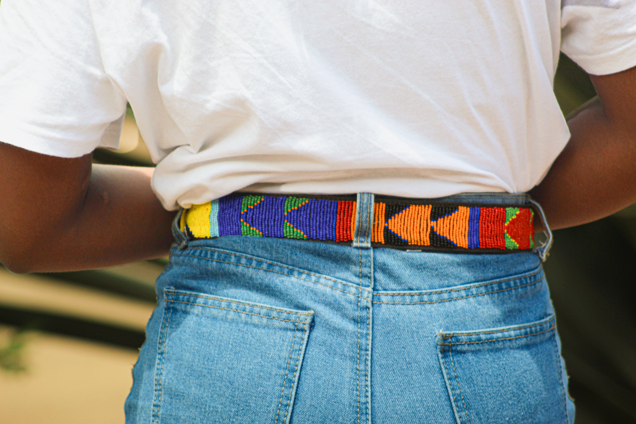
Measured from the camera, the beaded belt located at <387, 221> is 60 cm away.
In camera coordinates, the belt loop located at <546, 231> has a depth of 70 cm.
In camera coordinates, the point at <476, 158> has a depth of 61 cm.
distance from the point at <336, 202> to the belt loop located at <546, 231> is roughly 23 cm
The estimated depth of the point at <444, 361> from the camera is 57 cm.
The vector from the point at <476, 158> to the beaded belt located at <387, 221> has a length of 9 cm.
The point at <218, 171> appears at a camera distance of 62 cm.
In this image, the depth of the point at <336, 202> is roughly 61 cm.
